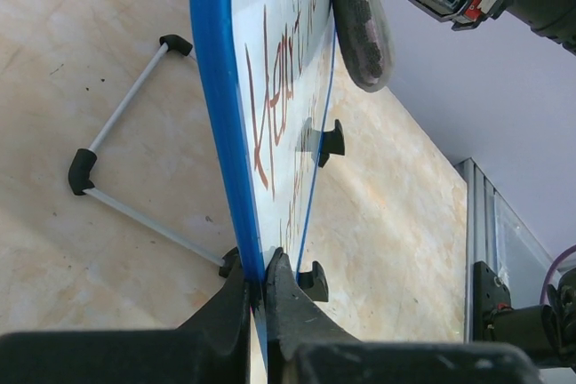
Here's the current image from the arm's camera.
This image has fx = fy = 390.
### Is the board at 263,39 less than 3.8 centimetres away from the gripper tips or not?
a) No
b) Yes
a

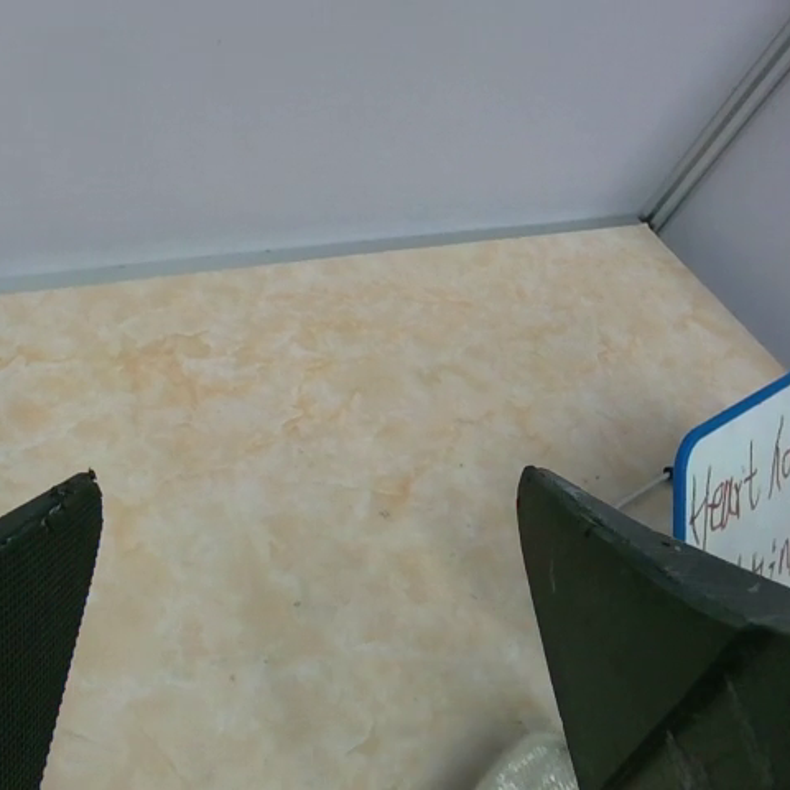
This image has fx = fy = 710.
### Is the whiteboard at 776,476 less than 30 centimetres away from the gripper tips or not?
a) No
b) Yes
a

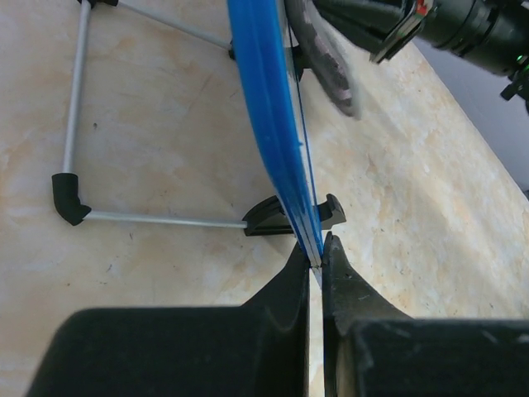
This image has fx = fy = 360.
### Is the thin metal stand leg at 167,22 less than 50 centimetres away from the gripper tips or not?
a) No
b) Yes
b

